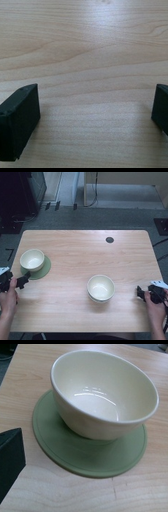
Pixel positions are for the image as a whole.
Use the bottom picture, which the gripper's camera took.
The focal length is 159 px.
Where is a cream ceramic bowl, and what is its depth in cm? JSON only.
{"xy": [104, 394], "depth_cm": 22.8}
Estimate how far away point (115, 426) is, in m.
0.149
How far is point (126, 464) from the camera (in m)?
0.188
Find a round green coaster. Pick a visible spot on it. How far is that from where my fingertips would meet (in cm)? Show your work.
Where the fingertips would meet: at (102, 433), depth ~ 11.2 cm
Round green coaster: at (90, 452), depth ~ 18.6 cm
Ahead = object depth - fingertip depth = 18.6 - 11.2 = 7.4 cm
Right of the fingertips ~ -0.7 cm
Down from the fingertips ~ 2.7 cm
Distance = sqrt(ahead**2 + right**2 + down**2) = sqrt(7.4**2 + (-0.7)**2 + 2.7**2) = 7.9 cm
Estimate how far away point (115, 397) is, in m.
0.224
